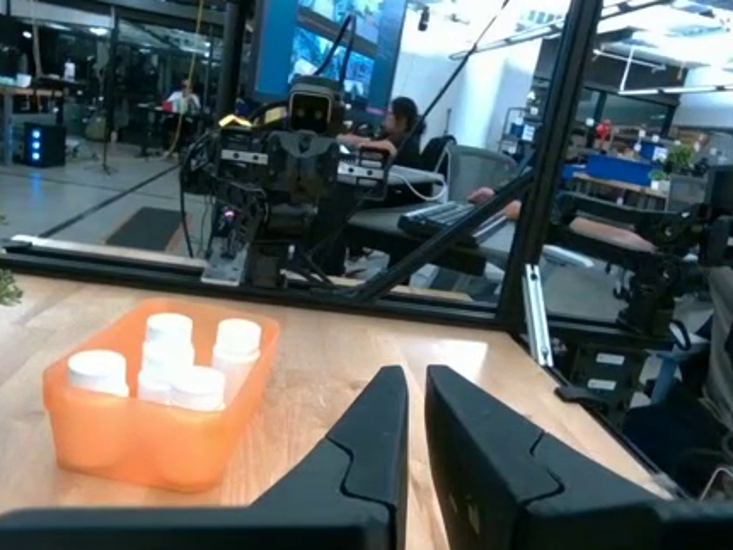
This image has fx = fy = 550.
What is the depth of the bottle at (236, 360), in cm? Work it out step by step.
Physical span: about 3.6 cm
Edges: (212, 357), (254, 363)
Span in pixels = sqrt((254 - 212)^2 + (363 - 357)^2) = 42 px
Depth = focal length * physical span / span in pixels = 550 * 3.6 / 42 = 47.1 cm
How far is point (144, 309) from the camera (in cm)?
49.6
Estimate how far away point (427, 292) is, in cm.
89.1
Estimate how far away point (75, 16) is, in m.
4.859
